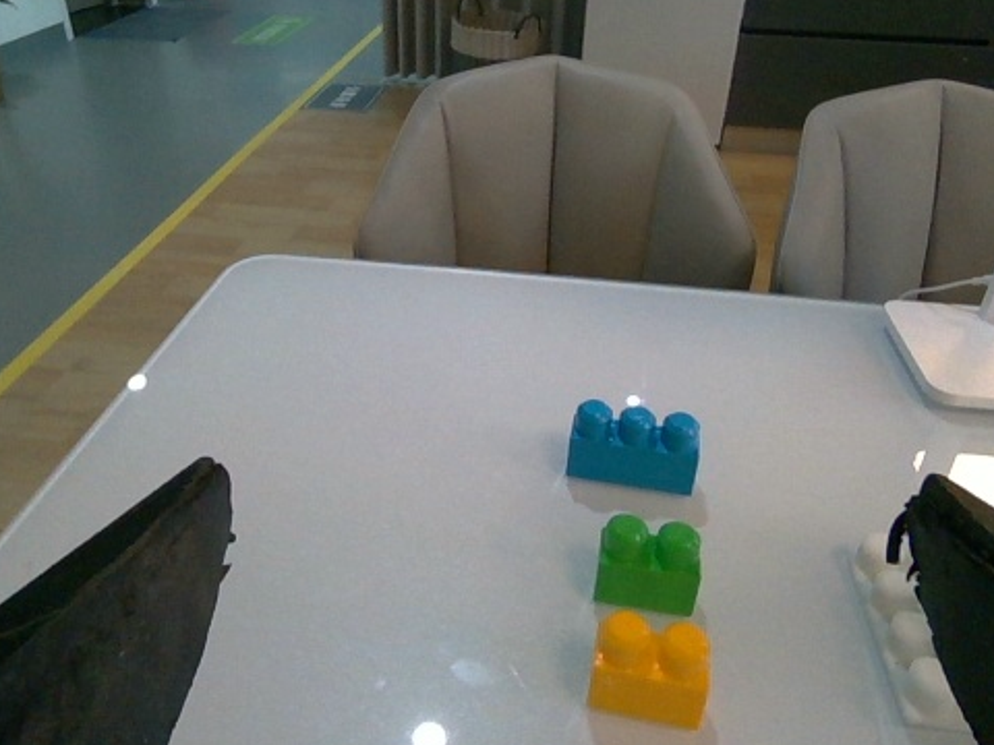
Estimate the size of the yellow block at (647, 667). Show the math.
Actual size ≈ 6.0 cm
Opposite edges: (594, 656), (708, 680)
Apparent size = √((708 − 594)² + (680 − 656)²) = 116 px
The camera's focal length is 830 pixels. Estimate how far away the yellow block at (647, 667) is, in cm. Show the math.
Depth = focal length × actual size ÷ apparent size = 830 × 6.0 ÷ 116 = 42.9 cm
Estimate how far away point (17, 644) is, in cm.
6.7
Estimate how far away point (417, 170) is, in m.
1.012
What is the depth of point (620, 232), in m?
1.039
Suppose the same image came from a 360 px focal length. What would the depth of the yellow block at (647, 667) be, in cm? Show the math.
Depth = focal length × actual size ÷ apparent size = 360 × 6.0 ÷ 116 = 18.6 cm
